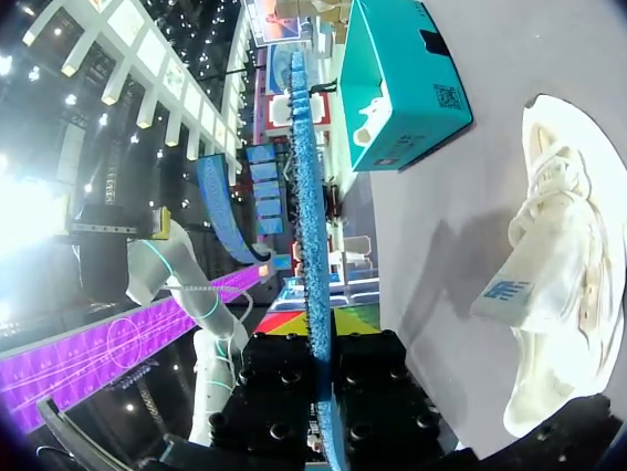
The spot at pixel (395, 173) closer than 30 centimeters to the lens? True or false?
false
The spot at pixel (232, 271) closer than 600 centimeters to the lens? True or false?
false
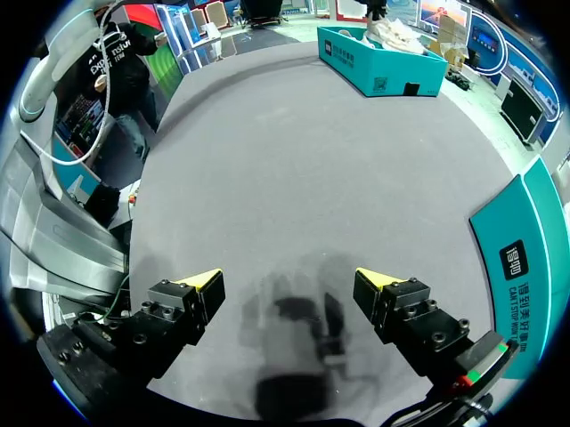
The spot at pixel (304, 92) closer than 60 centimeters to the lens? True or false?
true
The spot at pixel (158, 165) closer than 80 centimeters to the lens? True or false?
true
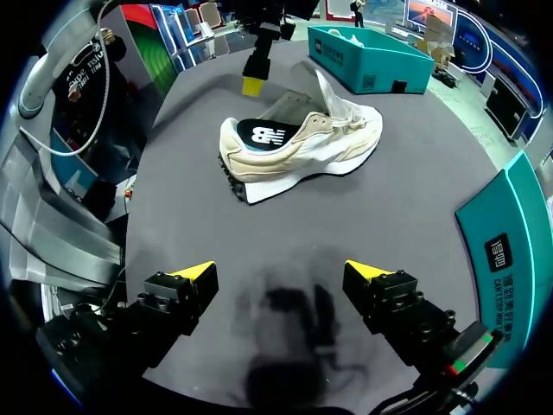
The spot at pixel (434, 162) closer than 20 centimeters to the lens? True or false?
false
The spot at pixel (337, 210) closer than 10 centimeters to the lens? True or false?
false
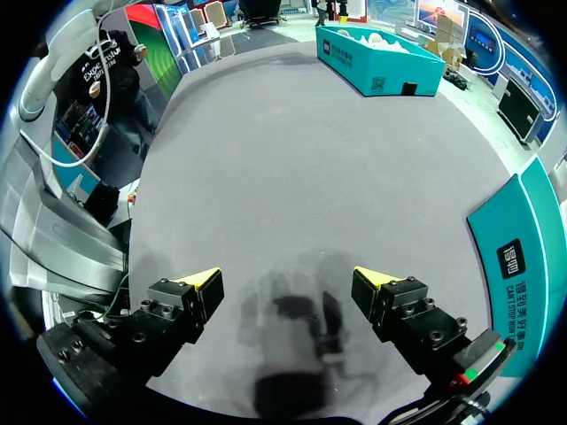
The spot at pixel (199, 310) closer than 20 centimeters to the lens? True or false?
true
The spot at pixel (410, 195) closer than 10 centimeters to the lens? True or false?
false
